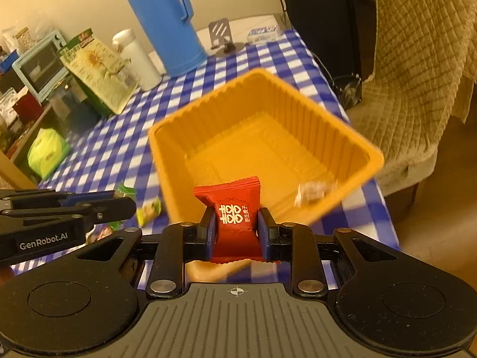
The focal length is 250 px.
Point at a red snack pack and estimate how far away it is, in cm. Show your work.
Position in the image: (236, 200)
Endpoints: (225, 183), (239, 260)
Apparent size = sqrt((239 - 225)^2 + (260 - 183)^2) = 78 px
Real size ≈ 4.3 cm
Depth = focal length * real size / apparent size = 250 * 4.3 / 78 = 13.8 cm
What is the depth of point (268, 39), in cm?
62.4
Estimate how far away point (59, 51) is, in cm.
51.8
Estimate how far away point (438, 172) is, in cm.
93.1
